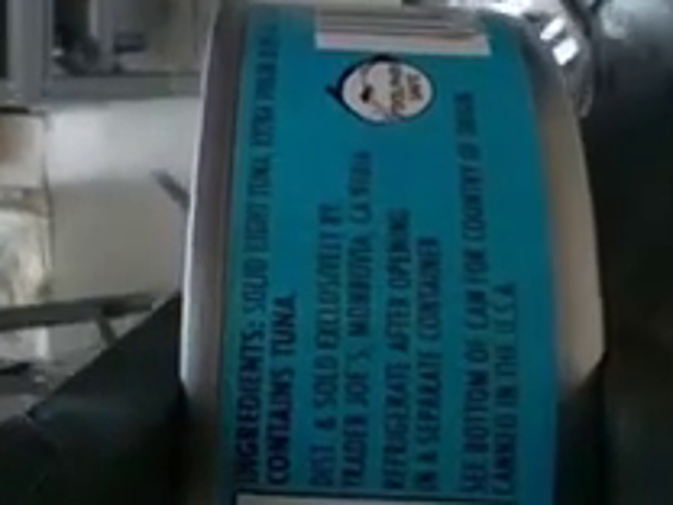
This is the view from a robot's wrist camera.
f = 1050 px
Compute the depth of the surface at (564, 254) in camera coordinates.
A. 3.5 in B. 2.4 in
A
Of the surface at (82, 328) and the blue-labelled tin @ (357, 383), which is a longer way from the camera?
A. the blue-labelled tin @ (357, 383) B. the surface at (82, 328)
B
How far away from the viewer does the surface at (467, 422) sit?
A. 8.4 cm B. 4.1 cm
A
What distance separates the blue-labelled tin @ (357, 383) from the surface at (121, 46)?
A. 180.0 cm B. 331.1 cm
B
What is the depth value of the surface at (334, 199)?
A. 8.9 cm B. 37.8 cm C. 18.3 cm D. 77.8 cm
A
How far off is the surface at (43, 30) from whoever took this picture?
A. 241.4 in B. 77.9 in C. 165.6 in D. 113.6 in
D
